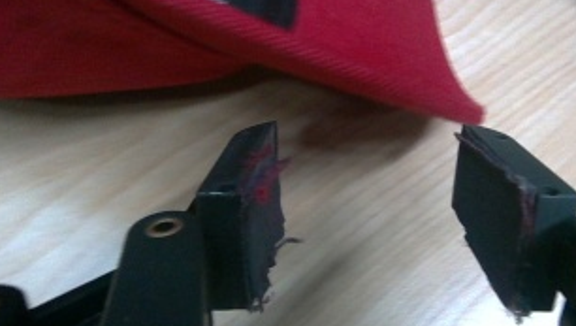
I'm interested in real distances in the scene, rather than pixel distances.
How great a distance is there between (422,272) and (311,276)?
0.039m

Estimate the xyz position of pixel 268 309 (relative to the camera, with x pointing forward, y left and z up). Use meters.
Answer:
(0.135, 0.006, -0.047)

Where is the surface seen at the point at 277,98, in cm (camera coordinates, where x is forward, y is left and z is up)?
(17.2, 0.4, 2.7)

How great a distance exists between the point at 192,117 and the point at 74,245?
60 mm

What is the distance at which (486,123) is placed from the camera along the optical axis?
0.169 meters

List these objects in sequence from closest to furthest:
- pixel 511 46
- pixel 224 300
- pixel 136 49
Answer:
pixel 224 300
pixel 136 49
pixel 511 46

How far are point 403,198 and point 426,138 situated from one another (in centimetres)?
3.0

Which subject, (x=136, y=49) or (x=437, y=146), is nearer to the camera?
(x=136, y=49)

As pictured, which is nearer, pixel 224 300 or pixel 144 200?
pixel 224 300

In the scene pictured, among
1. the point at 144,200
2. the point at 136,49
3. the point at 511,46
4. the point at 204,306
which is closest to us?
the point at 204,306

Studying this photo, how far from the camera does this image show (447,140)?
6.50 inches

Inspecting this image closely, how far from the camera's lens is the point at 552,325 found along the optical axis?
134mm

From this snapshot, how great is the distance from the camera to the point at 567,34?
19.5cm

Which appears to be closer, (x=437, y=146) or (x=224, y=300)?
(x=224, y=300)

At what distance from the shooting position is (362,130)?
16.6 cm

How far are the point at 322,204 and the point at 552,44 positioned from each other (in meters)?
0.149

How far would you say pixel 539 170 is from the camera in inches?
2.94

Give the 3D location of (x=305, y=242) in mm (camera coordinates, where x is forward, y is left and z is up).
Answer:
(145, -7, -28)

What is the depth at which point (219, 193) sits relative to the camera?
7.4 cm

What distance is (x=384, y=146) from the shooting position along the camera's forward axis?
0.535 feet

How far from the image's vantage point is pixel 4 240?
0.144 metres

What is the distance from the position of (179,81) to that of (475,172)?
0.357 feet

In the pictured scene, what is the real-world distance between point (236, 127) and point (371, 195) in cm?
6.0
